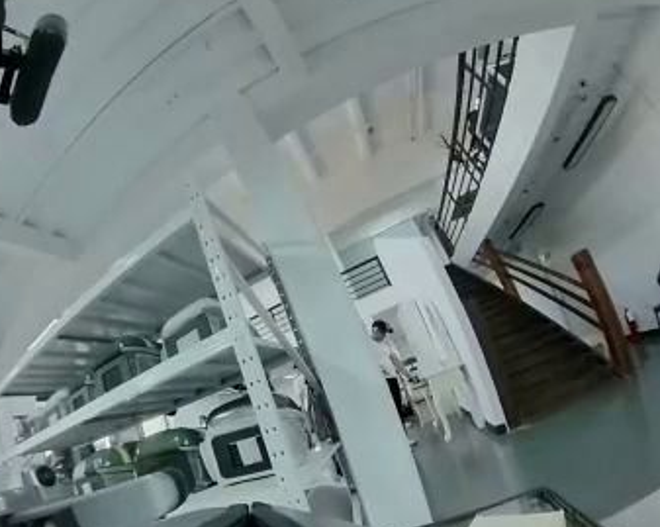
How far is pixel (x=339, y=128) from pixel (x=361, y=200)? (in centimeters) 179.6 cm
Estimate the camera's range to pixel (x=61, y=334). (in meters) 0.901 m
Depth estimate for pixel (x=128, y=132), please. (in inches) 55.3 in
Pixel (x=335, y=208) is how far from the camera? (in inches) 296.6 in
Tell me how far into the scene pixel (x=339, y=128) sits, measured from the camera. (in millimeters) 6414 mm
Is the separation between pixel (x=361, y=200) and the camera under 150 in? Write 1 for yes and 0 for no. 0
